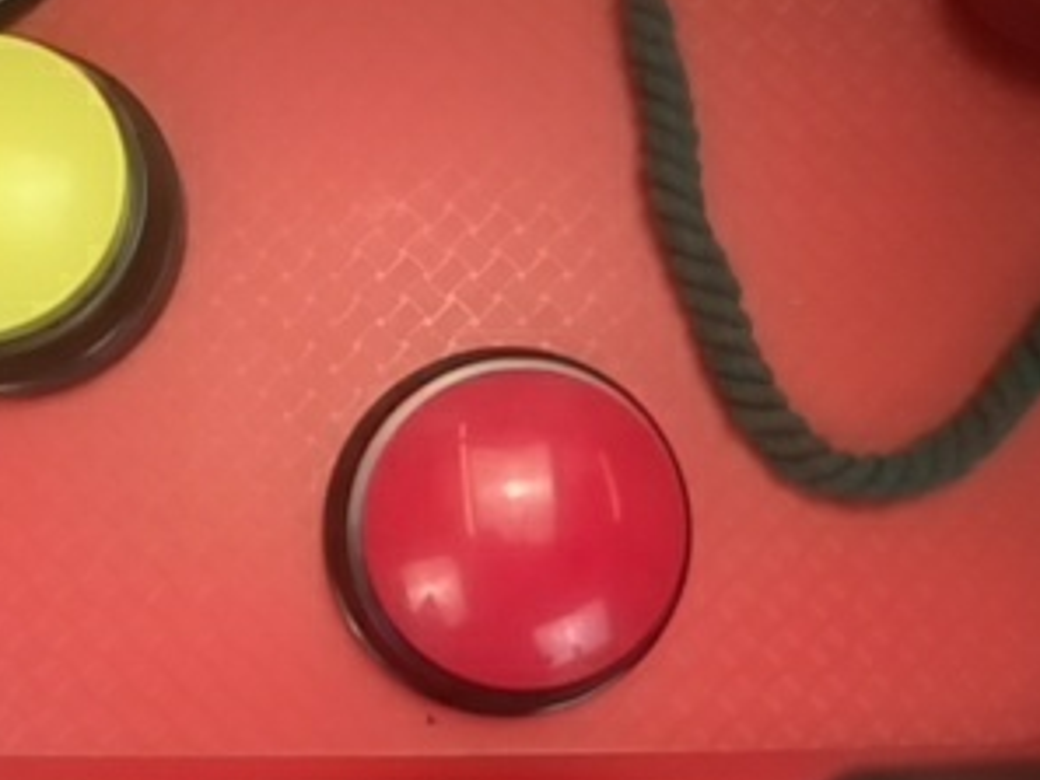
Input: Suppose the red tray at (x=355, y=732) and a cup placed at the exact middle of the image trade positions. Which way does the cup travel, right or left?
Output: left
Input: If the red tray at (x=355, y=732) were slid sideways to the nearer side edge of the photo, which edge would it reach, left or right?
Output: left
